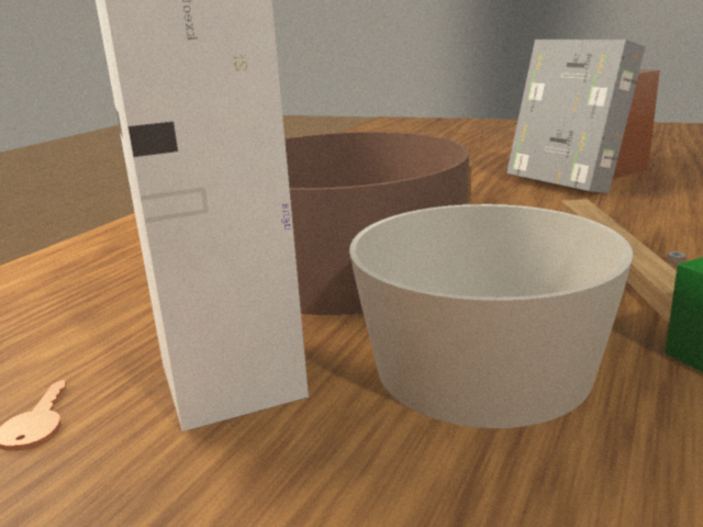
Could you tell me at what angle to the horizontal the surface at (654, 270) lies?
0 deg
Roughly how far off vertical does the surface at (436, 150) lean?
0 deg
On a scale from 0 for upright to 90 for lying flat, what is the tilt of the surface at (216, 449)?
90 deg
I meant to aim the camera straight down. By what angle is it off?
69 deg
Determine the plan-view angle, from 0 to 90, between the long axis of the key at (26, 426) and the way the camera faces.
1 deg
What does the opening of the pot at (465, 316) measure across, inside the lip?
12 cm
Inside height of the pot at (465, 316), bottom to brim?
6 cm
